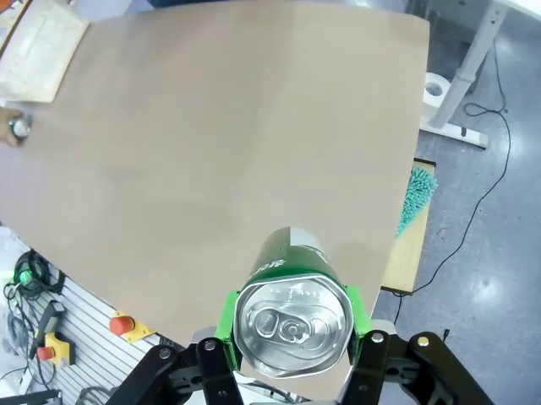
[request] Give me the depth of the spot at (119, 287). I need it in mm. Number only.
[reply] 479
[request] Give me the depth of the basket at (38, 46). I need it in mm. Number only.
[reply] 526
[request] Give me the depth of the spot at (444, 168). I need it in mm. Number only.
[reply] 1085
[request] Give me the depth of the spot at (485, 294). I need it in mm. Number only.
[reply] 979
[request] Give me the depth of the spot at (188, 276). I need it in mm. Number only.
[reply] 434
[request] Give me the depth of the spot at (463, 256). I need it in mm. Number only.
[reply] 1030
